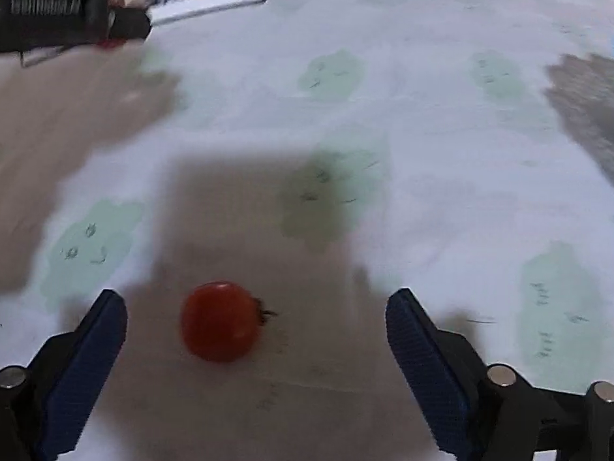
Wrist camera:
**What's the minimum gripper opening that fits around the red tomato? (Unit: centimeters) Number only.**
2.8

**Let me know the depth of the red tomato. (Unit: centimeters) Number only.**
12.9

